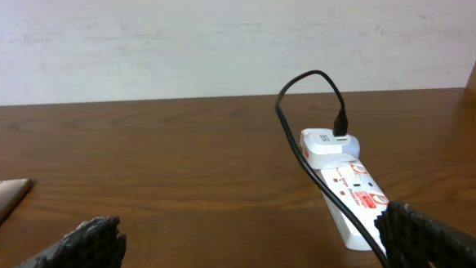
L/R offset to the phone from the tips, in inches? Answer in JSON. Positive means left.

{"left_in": 12.2}

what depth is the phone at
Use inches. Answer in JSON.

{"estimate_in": 13.5}

